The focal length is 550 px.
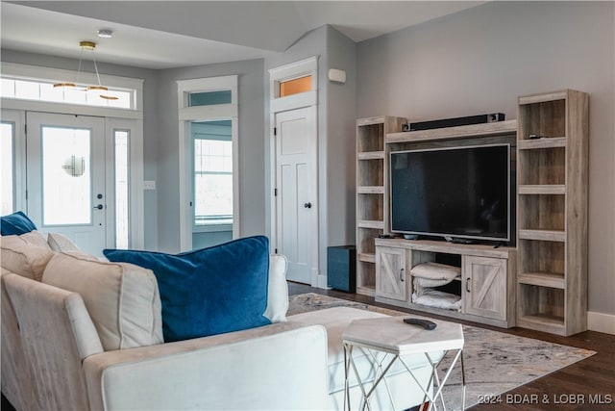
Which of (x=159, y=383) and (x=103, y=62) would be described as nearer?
(x=159, y=383)

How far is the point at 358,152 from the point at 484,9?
1771mm

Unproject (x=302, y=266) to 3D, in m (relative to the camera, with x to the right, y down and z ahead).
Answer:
(-0.06, 0.70, 6.36)

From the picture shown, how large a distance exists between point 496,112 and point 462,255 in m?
1.35

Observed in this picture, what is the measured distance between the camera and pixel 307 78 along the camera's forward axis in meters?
6.32

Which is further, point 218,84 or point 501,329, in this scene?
point 218,84

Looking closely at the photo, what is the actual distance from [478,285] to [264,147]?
3.45 m

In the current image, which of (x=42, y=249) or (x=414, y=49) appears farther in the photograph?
(x=414, y=49)

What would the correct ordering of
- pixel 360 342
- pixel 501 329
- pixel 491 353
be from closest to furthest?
pixel 360 342 → pixel 491 353 → pixel 501 329

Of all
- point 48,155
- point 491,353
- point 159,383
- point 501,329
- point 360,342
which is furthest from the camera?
point 48,155

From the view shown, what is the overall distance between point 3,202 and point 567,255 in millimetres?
6001

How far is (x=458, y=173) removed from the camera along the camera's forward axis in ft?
15.8

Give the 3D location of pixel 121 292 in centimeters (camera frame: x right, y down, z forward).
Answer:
(-54, 25, 161)

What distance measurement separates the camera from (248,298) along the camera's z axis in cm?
187

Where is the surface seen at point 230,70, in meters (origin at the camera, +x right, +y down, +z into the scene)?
(-1.01, -1.75, 7.18)

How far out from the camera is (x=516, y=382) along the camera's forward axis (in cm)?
304

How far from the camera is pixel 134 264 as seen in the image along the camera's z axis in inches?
68.8

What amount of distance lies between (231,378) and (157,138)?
256 inches

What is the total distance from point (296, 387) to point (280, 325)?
8.4 inches

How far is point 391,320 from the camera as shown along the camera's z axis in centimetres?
232

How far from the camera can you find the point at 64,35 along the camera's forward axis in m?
5.86

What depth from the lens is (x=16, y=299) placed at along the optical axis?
1.95 metres

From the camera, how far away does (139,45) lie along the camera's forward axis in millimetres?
6301
